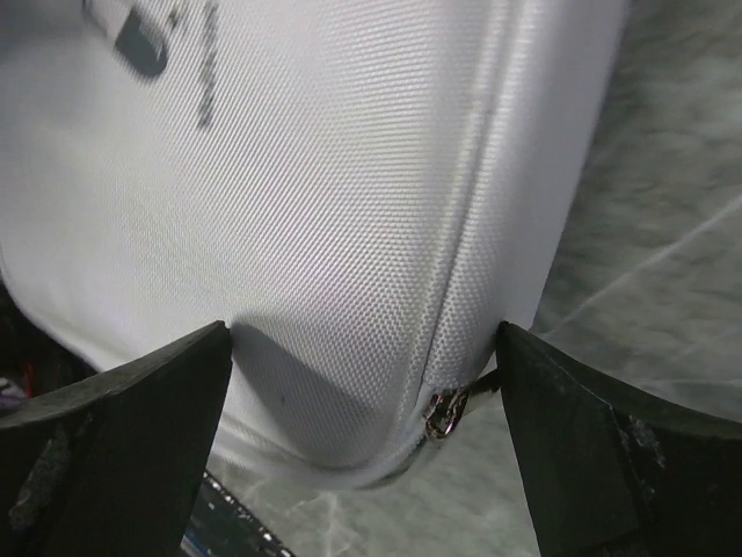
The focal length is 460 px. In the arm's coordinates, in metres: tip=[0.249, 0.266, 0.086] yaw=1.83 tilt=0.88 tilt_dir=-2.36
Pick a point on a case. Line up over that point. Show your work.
Case: at (302, 208)
Spot straight below the gripper: (363, 332)
Error right in the picture ≈ -0.007 m
Error up in the picture ≈ 0.040 m
Picture right, in the arm's axes = (cos(yaw), sin(yaw)) = (cos(1.83), sin(1.83)) = (-0.256, 0.967)
Picture up, in the arm's axes = (-sin(yaw), cos(yaw)) = (-0.967, -0.256)
Move = error right * picture right + error up * picture up = -0.007 * (-0.256, 0.967) + 0.040 * (-0.967, -0.256) = (-0.037, -0.017) m
Goal = tip + move = (0.249, 0.266) + (-0.037, -0.017) = (0.212, 0.249) m
Distance to move = sqrt((-0.037)^2 + (-0.017)^2) = 0.041 m
Lined up already (within 0.02 m)? 0.041 >= 0.02, so no
